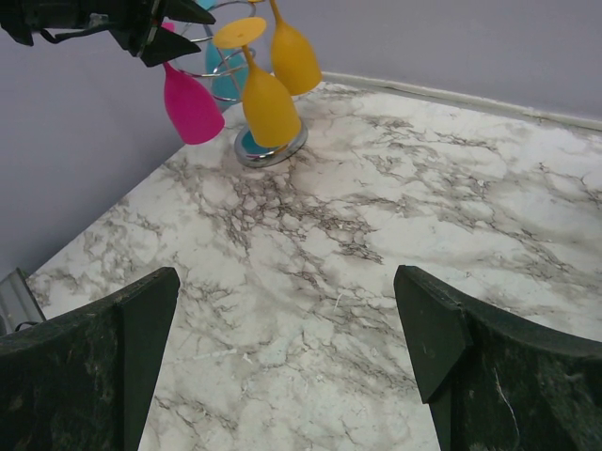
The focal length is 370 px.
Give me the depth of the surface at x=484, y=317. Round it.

9 centimeters.

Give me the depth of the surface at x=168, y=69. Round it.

55 centimeters.

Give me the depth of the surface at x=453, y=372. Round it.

10 centimeters.

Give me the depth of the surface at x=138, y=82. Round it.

74 centimeters.

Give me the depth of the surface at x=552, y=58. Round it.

52 centimeters.

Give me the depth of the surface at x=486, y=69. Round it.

59 centimeters.

